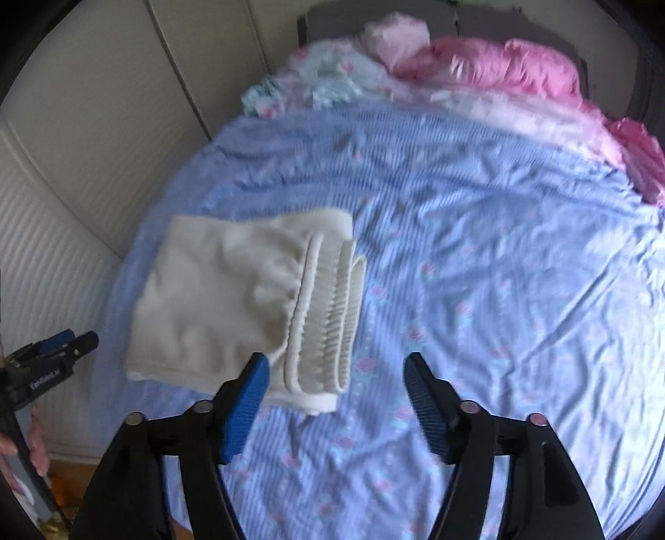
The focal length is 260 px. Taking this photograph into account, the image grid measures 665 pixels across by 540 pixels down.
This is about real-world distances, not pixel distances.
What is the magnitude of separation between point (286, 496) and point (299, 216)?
358 mm

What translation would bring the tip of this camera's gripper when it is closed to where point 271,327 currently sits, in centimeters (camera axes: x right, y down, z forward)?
(-6.8, 0.7, 12.6)

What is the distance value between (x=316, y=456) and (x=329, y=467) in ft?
0.066

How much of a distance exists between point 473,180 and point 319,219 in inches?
10.59

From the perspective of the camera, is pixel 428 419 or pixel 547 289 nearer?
pixel 428 419

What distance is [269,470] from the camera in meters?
0.244

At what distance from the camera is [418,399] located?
90 mm

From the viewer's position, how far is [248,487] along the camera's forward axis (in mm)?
237

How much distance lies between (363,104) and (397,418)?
66.3cm

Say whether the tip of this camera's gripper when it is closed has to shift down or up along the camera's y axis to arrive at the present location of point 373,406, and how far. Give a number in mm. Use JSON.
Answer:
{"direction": "down", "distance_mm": 96}

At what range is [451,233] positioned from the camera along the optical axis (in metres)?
0.329

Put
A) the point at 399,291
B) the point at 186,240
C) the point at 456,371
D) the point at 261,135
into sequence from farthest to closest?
the point at 261,135 → the point at 186,240 → the point at 399,291 → the point at 456,371

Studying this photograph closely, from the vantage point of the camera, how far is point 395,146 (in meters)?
0.400

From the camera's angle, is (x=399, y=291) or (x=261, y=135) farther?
(x=261, y=135)

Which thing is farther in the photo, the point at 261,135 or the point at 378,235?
the point at 261,135

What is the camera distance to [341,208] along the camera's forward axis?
0.373 meters

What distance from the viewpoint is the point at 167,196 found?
21.79 inches

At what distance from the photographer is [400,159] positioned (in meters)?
0.387

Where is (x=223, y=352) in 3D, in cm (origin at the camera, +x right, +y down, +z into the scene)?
(-12.6, 7.5, 26.0)

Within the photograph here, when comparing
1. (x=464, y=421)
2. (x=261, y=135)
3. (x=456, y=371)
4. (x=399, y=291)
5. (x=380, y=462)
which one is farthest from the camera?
(x=261, y=135)

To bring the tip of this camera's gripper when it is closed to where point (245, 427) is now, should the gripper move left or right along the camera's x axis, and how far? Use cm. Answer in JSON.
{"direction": "left", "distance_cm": 3.4}

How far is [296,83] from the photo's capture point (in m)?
0.663

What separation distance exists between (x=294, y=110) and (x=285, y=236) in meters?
0.545

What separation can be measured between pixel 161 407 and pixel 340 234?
381 millimetres

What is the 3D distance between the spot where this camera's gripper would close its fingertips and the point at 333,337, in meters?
0.101

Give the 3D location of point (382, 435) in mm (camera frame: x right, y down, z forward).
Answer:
(51, 164, 242)

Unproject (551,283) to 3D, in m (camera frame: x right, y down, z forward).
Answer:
(0.303, -0.003, 0.266)
